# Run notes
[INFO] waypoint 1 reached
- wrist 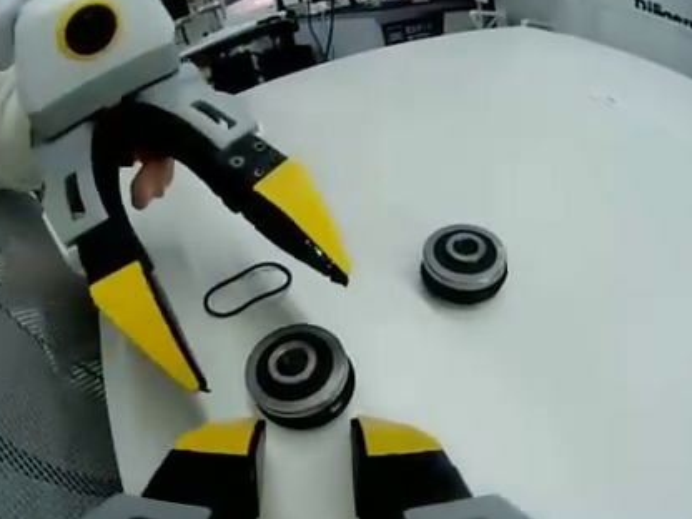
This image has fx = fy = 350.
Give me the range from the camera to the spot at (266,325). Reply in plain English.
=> The depth of the spot at (266,325) is 17.1 cm.
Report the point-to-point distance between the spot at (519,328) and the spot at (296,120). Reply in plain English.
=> The distance from the spot at (519,328) to the spot at (296,120) is 32.9 cm.
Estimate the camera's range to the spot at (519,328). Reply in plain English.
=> The spot at (519,328) has a depth from the camera of 14.6 cm.
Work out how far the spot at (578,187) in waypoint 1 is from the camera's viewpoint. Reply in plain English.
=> In camera coordinates, the spot at (578,187) in waypoint 1 has a depth of 21.4 cm.
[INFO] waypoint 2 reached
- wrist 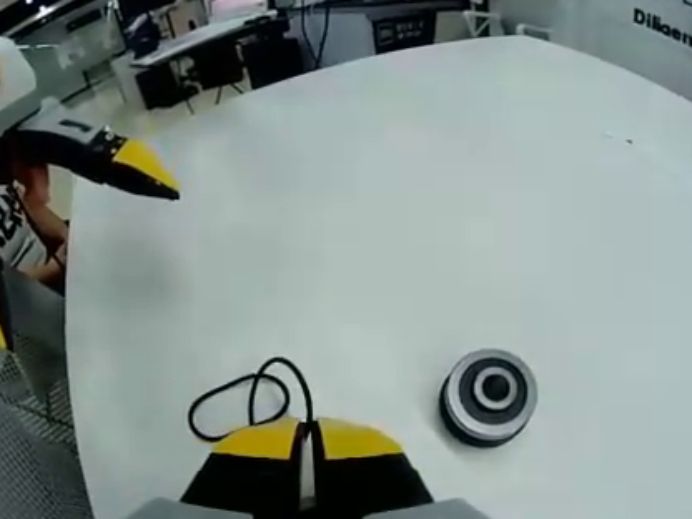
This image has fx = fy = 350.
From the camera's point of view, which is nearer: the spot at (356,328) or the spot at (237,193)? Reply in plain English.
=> In the depth comparison of the spot at (356,328) and the spot at (237,193), the closer one is the spot at (356,328).
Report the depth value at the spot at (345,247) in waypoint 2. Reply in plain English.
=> Judging by eye, the spot at (345,247) in waypoint 2 is 22.9 cm from the camera.
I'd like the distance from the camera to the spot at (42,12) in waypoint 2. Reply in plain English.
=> The spot at (42,12) in waypoint 2 sits 250.0 cm from the camera.
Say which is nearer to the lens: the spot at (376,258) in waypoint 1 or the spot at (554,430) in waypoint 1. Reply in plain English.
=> Out of the spot at (376,258) in waypoint 1 and the spot at (554,430) in waypoint 1, closest to the camera is the spot at (554,430) in waypoint 1.
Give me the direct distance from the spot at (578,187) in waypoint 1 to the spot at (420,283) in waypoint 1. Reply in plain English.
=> The direct distance between the spot at (578,187) in waypoint 1 and the spot at (420,283) in waypoint 1 works out to 15.3 cm.
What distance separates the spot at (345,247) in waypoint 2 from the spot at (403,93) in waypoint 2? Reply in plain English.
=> The distance from the spot at (345,247) in waypoint 2 to the spot at (403,93) in waypoint 2 is 30.2 cm.
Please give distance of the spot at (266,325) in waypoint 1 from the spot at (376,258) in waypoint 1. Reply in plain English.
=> The estimated distance from the spot at (376,258) in waypoint 1 to the spot at (266,325) in waypoint 1 is 6.9 cm.
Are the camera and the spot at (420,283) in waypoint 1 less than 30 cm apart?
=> Yes.
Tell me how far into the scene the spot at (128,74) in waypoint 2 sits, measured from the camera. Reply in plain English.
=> The range from the camera to the spot at (128,74) in waypoint 2 is 287.0 cm.
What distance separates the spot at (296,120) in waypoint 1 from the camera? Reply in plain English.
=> The spot at (296,120) in waypoint 1 sits 37.9 cm from the camera.
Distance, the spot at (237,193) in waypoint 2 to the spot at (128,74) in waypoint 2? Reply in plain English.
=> The estimated distance from the spot at (128,74) in waypoint 2 to the spot at (237,193) in waypoint 2 is 390.4 cm.
